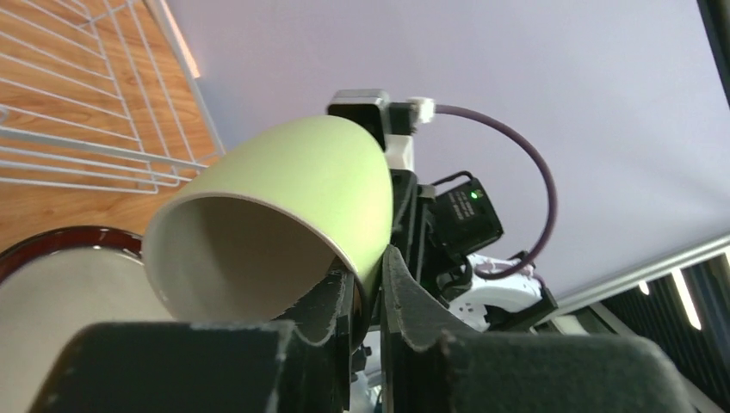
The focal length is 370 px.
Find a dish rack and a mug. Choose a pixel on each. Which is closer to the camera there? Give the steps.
Dish rack: at (105, 131), depth ≈ 45.1 cm
Mug: at (285, 210), depth ≈ 10.5 cm
Compare the depths: 10.5 < 45.1
Closer to the camera: mug
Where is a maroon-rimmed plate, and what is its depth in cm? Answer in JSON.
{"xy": [74, 284], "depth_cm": 29.4}
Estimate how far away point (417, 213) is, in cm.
25.9
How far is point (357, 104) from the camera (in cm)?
25.3
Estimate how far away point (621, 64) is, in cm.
70.1
